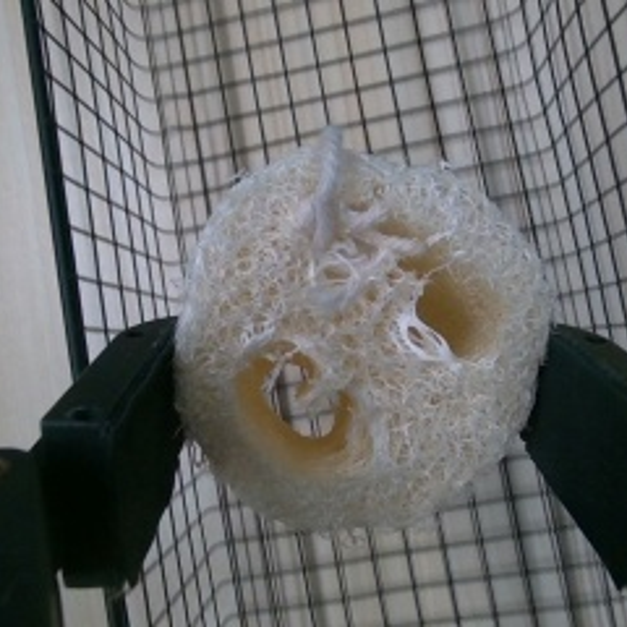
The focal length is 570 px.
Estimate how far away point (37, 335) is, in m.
0.224
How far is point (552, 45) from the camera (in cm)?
20.5
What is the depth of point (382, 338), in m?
0.082
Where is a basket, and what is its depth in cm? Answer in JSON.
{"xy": [513, 90], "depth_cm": 20.6}
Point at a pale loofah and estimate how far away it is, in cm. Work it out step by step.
Position in the image: (367, 280)
Endpoints: (290, 525), (424, 167)
Size in pixels = √((424 - 290)² + (525 - 167)²) = 382 px
Real size ≈ 5.8 cm
Depth = focal length · real size / size in pixels = 570 · 5.8 / 382 = 8.7 cm
